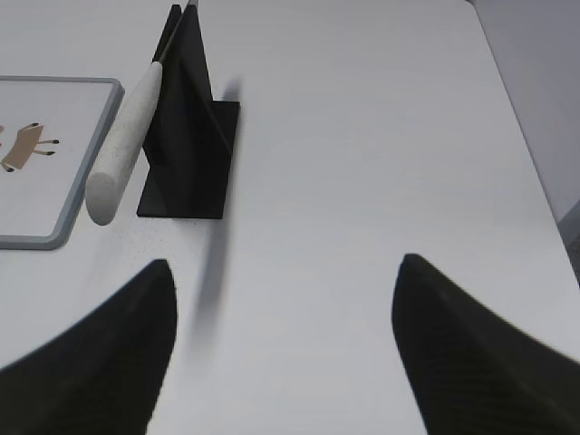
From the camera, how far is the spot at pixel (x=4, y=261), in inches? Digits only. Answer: 15.2
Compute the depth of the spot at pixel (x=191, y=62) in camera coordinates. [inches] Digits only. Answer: 15.8
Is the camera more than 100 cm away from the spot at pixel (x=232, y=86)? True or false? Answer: False.
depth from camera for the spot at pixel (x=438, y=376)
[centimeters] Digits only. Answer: 9.3
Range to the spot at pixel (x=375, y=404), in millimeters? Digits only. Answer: 320
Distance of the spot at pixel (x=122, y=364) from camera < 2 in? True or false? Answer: False.
